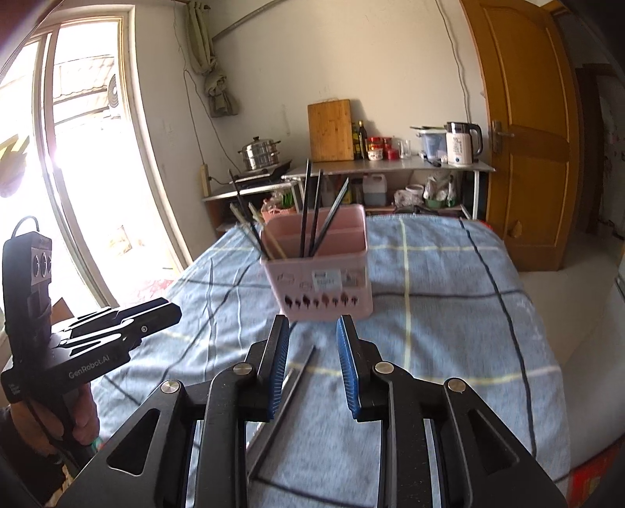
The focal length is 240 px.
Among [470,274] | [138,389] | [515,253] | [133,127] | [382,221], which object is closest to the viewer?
[138,389]

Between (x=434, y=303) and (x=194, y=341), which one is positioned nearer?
(x=434, y=303)

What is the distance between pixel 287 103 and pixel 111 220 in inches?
136.80

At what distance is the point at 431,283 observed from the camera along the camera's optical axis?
36.9 cm

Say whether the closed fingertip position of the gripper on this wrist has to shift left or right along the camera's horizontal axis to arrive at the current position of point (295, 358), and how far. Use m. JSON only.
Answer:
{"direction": "left", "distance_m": 0.022}

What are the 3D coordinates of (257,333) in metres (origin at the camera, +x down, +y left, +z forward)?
(0.109, 0.082, 0.352)

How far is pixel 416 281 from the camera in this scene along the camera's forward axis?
383 mm

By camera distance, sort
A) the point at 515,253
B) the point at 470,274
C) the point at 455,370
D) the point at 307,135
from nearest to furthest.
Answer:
the point at 455,370 < the point at 470,274 < the point at 515,253 < the point at 307,135

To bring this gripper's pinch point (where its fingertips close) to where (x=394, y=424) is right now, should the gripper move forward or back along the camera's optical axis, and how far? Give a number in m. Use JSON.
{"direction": "back", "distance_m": 0.077}

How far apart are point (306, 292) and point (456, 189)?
1.538 m

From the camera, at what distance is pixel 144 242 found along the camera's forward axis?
3.015 meters

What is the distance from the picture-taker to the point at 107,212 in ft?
8.824

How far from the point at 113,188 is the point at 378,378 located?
11.809 feet

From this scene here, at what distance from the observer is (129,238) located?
3.217 metres

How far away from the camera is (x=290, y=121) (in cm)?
155.6

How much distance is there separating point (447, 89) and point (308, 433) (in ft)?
5.968

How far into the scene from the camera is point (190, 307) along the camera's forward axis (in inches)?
17.50

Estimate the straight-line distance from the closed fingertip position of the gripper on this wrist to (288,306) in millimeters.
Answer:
239

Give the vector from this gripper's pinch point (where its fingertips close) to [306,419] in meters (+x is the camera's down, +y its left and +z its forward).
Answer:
(0.138, 0.006, 0.097)

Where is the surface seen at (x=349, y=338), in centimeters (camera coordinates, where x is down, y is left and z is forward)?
(3.3, -1.6, 10.0)

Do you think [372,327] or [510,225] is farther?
[510,225]

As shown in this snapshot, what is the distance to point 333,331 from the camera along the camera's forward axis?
333 millimetres

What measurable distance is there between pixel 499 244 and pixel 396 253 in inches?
10.31

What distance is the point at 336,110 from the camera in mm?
1382

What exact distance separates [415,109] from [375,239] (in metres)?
1.310

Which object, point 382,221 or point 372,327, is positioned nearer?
point 372,327

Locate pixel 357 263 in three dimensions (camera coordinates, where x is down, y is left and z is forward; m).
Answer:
(0.001, -0.059, 0.303)
